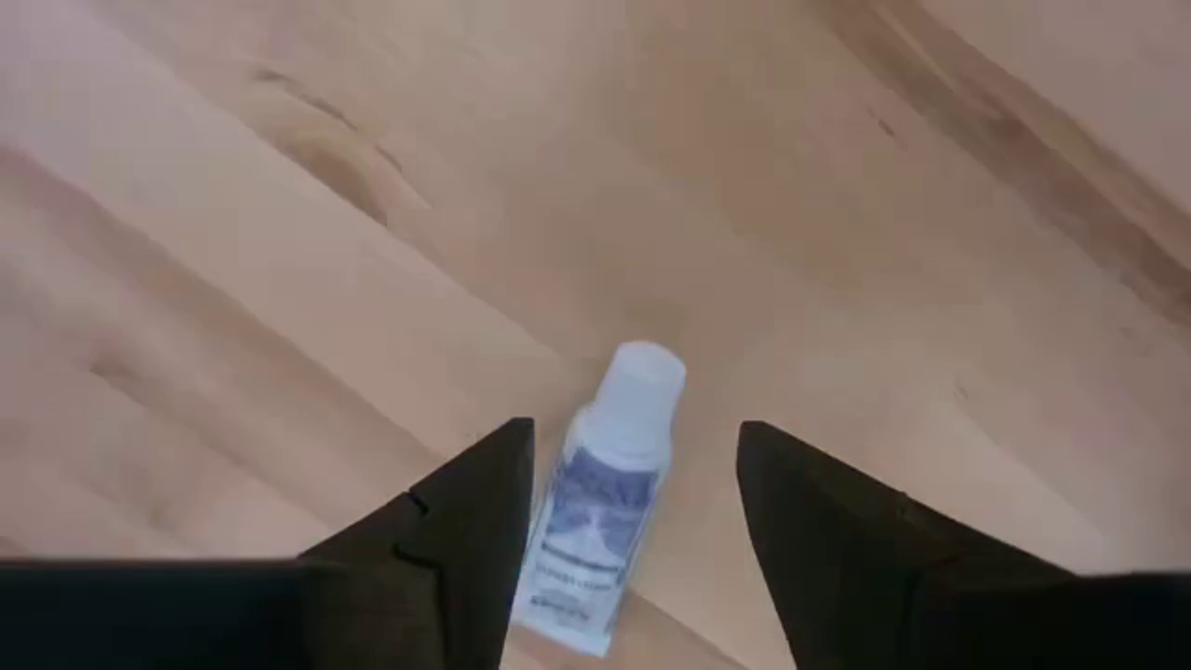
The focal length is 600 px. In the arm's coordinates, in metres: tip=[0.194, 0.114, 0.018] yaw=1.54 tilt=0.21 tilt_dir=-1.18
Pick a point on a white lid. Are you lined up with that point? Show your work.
White lid: at (642, 384)
Going straight down, the gripper lands at: (662, 366)
Error right in the picture ≈ -0.004 m
Error up in the picture ≈ -0.004 m
Picture right, in the arm's axes = (cos(yaw), sin(yaw)) = (cos(1.54), sin(1.54)) = (0.031, 1.000)
Picture up, in the arm's axes = (-sin(yaw), cos(yaw)) = (-1.000, 0.031)
Move = error right × picture right + error up × picture up = -0.004 × (0.031, 1.000) + (-0.004) × (-1.000, 0.031) = (0.004, -0.004) m
Target = tip + move = (0.194, 0.114) + (0.004, -0.004) = (0.198, 0.110) m
Distance to move = √(0.004² + (-0.004)²) = 0.006 m
Lined up (within 0.02 m)? 0.006 < 0.02, so yes
